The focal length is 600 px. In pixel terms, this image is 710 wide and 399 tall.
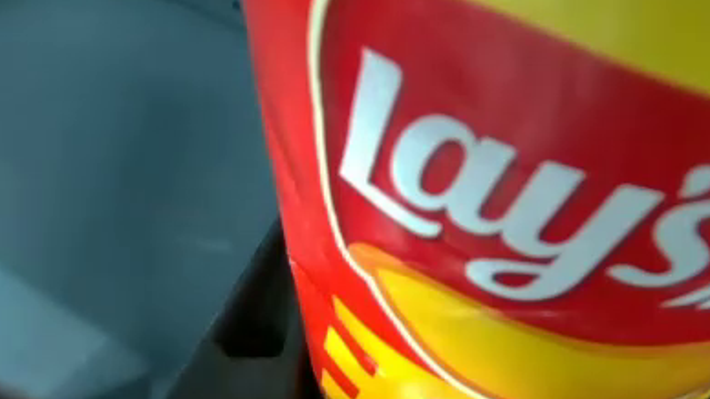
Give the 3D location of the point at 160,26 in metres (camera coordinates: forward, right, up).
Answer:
(0.344, -0.105, 0.095)

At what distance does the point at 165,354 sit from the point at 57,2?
9.11 inches

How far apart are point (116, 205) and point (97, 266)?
0.03 metres

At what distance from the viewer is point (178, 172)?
0.28m

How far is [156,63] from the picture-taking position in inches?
12.91

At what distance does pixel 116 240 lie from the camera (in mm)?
268

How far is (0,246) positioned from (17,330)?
1.66 inches

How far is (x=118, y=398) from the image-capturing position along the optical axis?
232 millimetres

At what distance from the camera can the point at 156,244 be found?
265 millimetres

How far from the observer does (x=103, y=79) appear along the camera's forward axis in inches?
12.76

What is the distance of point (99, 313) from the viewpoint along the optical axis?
0.25 meters

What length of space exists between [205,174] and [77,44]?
122 mm

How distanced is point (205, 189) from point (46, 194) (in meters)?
0.07

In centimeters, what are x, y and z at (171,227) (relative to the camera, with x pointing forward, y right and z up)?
(26.9, -7.8, -1.2)

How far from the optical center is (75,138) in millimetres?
302

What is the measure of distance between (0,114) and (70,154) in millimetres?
49

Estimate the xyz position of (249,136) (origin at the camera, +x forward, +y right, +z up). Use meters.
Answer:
(0.294, -0.049, 0.030)

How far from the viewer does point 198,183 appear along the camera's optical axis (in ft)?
0.92
